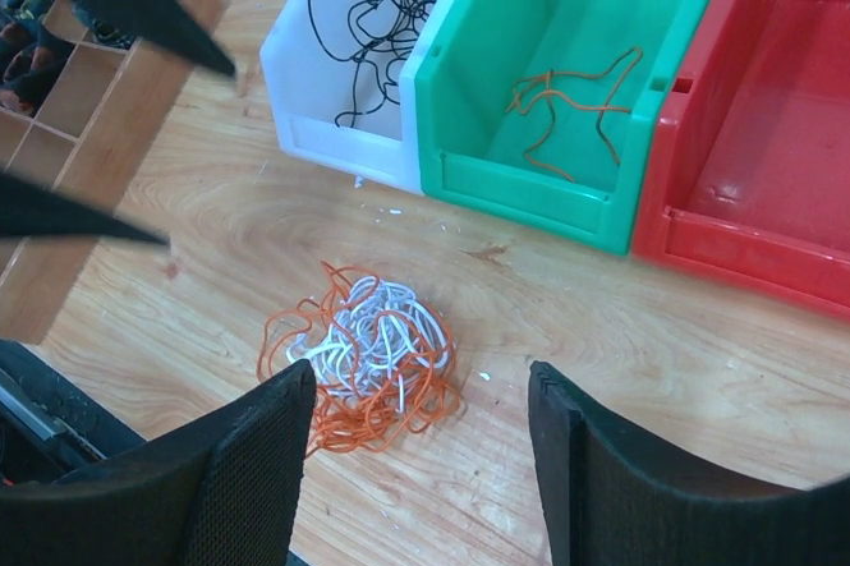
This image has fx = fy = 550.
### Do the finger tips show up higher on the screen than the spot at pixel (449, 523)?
Yes.

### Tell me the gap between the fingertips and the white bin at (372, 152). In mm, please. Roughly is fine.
About 209 mm from the white bin at (372, 152).

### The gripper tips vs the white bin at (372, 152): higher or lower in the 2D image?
In the 2D image, the gripper tips appear lower than the white bin at (372, 152).

